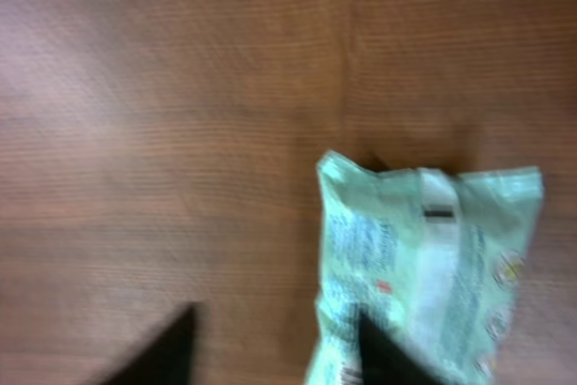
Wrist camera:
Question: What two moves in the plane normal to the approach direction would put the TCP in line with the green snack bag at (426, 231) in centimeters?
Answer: That's 5.8 centimeters right and 0.2 centimeters up.

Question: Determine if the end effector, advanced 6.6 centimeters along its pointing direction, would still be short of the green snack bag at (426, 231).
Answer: no

